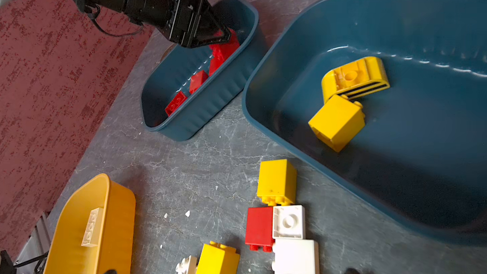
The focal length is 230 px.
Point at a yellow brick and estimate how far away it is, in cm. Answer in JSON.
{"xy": [220, 257], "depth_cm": 24.3}
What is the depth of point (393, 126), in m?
0.220
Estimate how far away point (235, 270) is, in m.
0.256
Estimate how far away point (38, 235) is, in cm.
63.7
